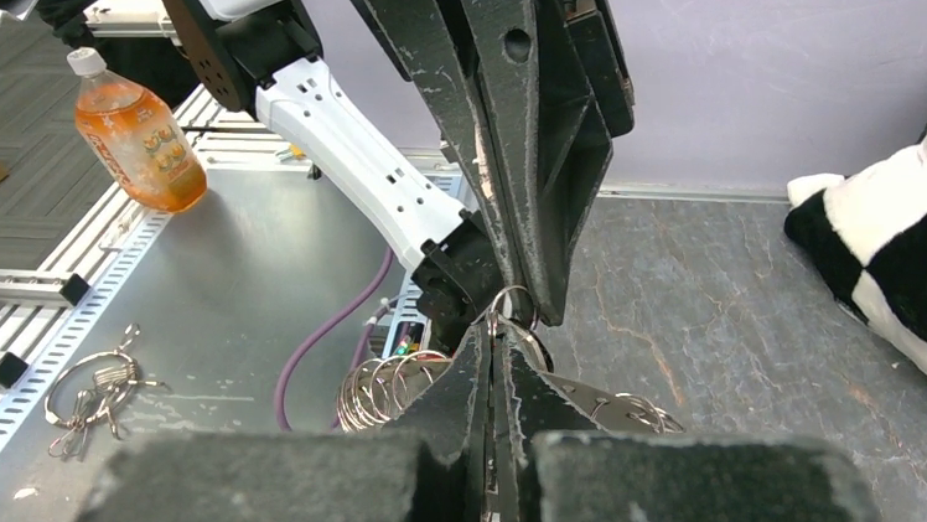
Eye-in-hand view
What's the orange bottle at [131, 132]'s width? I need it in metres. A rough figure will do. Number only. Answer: 0.10
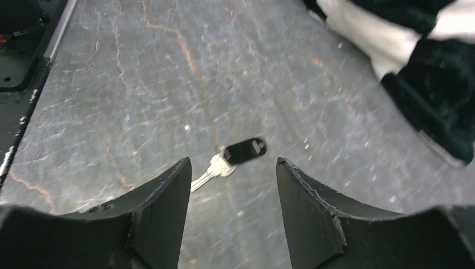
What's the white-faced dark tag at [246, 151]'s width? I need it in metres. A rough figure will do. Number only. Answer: 0.02
